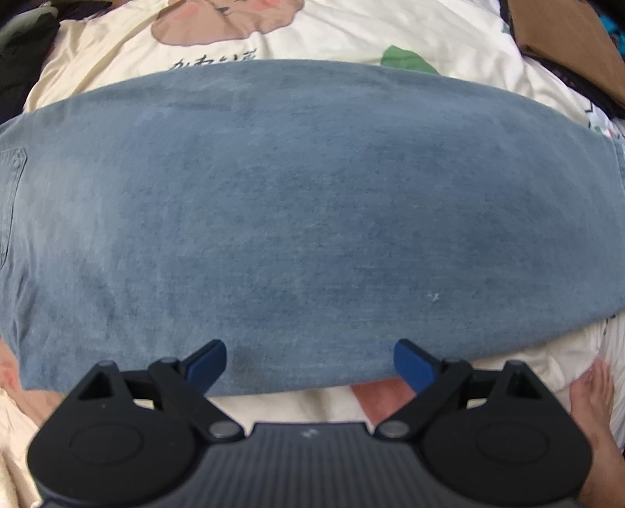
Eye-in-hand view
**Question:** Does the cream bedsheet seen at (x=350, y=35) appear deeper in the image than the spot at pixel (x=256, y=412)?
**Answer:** Yes.

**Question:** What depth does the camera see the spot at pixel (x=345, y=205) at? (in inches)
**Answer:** Approx. 6.7 inches.

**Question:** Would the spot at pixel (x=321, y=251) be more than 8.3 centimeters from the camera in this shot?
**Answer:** Yes.

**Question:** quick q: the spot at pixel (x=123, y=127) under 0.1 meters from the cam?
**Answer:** No.

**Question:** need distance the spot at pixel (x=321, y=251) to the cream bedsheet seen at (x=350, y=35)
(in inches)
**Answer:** Approx. 9.3 inches.

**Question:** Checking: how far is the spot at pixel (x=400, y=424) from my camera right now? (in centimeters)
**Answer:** Approx. 6.1 centimeters.

